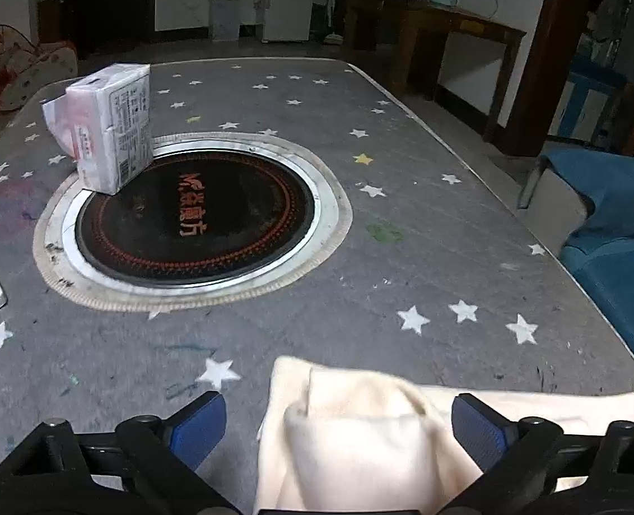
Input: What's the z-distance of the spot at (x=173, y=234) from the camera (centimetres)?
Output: Looking through the camera, the spot at (x=173, y=234) is about 35.7 centimetres away.
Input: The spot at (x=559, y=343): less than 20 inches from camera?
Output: Yes
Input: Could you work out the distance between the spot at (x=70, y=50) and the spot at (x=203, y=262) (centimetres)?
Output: A string stretched from the spot at (x=70, y=50) to the spot at (x=203, y=262) would measure 321.8 centimetres.
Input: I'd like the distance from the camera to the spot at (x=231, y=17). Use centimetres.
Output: The distance between the lens and the spot at (x=231, y=17) is 390.7 centimetres.
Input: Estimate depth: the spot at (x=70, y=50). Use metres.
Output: Measured from the camera, the spot at (x=70, y=50) is 2.475 metres away.
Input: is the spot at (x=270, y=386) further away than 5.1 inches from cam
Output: Yes
